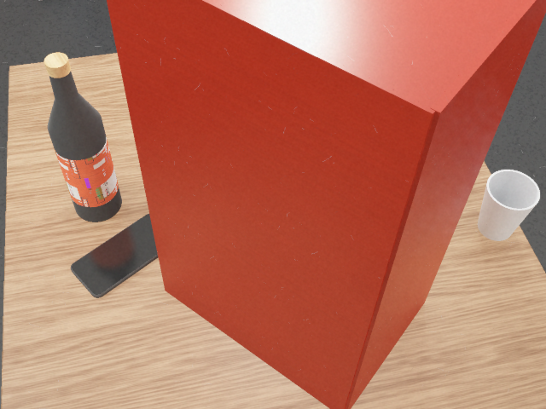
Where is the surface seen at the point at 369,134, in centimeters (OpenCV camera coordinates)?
(7.1, -5.2, 49.3)

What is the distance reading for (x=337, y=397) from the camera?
852mm

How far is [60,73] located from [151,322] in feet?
1.209

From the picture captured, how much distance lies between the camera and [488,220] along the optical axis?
1.036 m

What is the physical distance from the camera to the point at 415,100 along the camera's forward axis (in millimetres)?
450

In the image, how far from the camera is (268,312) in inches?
32.02

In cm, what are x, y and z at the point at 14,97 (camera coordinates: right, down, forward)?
(-47.9, -19.9, 123.7)

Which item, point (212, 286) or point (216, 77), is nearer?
point (216, 77)

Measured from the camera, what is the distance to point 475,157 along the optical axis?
0.676 meters

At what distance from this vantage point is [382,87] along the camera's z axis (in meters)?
0.457

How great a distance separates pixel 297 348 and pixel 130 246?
34.1 cm

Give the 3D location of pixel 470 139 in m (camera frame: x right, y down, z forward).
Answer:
(0.175, -0.058, 0.595)

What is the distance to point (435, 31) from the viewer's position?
1.626ft

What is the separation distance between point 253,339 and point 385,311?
25.8 cm

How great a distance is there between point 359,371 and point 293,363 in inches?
4.79

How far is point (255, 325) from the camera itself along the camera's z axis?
86.4cm

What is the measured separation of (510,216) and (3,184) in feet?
4.780

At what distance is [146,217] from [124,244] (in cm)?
6.0

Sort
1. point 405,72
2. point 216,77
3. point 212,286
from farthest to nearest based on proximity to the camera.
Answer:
point 212,286 → point 216,77 → point 405,72

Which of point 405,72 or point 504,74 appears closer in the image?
point 405,72

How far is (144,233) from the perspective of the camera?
1.047 m

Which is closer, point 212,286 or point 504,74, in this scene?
point 504,74

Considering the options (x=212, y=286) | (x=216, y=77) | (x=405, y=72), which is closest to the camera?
(x=405, y=72)
